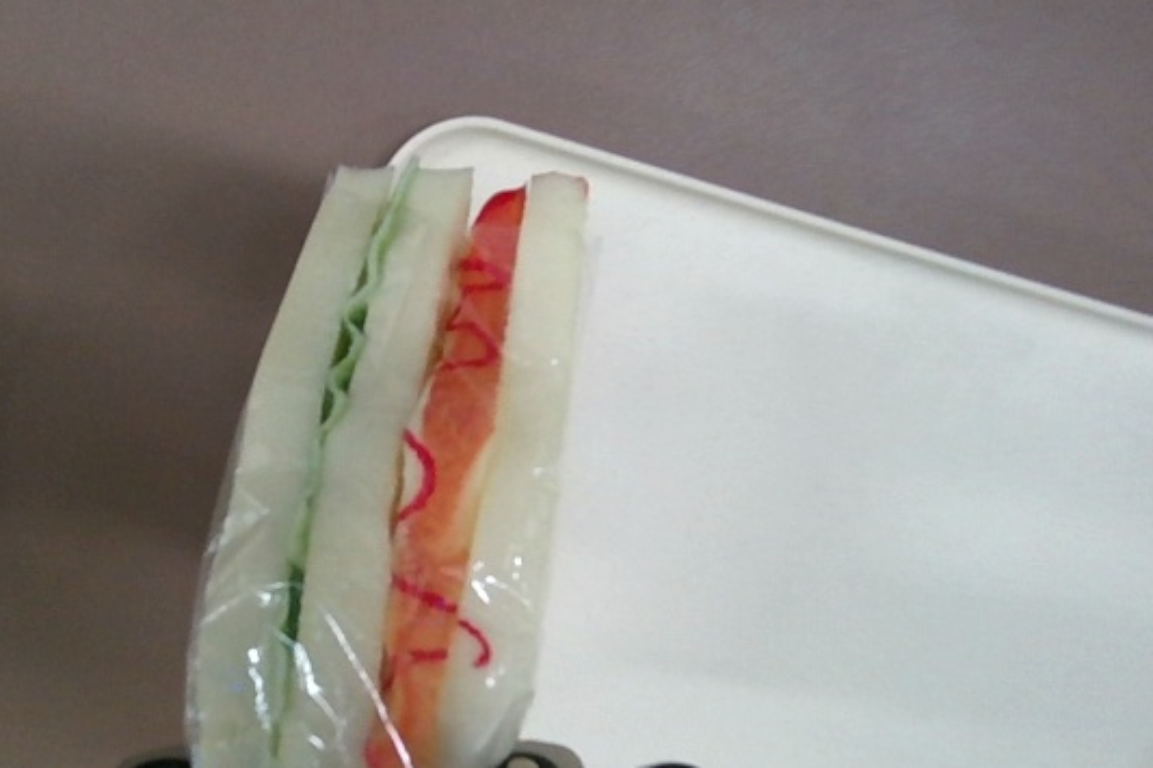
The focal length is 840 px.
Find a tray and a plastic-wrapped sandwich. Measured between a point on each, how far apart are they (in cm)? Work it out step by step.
Tray: at (853, 574), depth ≈ 32.2 cm
Plastic-wrapped sandwich: at (366, 645), depth ≈ 12.0 cm
Gap in the image plane ≈ 16.5 cm
Depth gap = 32.2 − 12.0 = 20.2 cm
Distance = √(gap in the image plane² + depth gap²) = √(16.5² + 20.2²) = 26.1 cm
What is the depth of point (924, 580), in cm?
32.1
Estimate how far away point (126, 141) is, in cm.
29.2
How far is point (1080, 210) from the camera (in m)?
0.274
